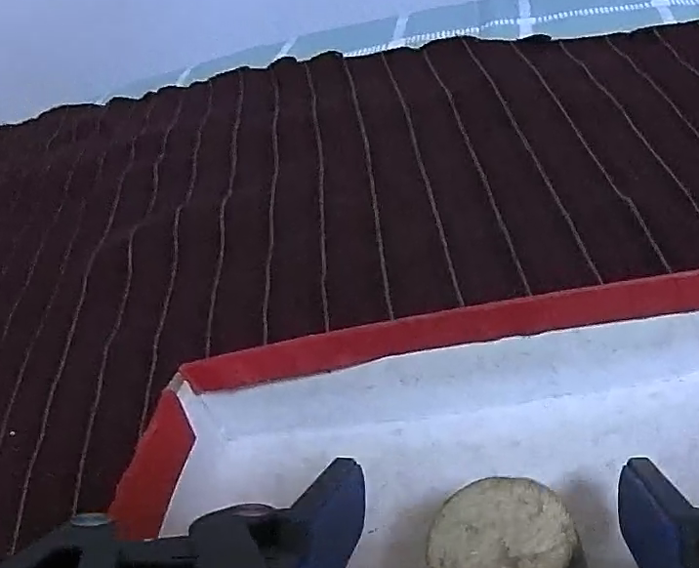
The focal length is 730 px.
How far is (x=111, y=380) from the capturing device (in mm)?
279

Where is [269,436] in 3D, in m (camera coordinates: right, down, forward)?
(-0.025, 0.046, 0.221)

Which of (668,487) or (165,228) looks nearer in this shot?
(668,487)

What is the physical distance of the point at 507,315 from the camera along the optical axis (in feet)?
0.63

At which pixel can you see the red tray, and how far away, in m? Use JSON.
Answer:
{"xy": [598, 304], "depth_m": 0.186}

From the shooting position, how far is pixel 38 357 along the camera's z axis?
308mm

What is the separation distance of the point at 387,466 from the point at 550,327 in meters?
0.06

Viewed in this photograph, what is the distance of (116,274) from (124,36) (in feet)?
2.15

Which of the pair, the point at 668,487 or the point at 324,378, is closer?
the point at 668,487

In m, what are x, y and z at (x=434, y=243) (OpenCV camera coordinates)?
(0.033, -0.016, 0.281)

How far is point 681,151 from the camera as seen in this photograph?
281mm

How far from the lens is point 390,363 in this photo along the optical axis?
0.20 m

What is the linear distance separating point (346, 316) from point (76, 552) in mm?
179

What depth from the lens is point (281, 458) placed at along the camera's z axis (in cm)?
21.7

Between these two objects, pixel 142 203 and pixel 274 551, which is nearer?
pixel 274 551

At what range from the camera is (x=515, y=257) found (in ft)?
0.86

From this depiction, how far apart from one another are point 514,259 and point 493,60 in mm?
180

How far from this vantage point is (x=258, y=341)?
0.886ft
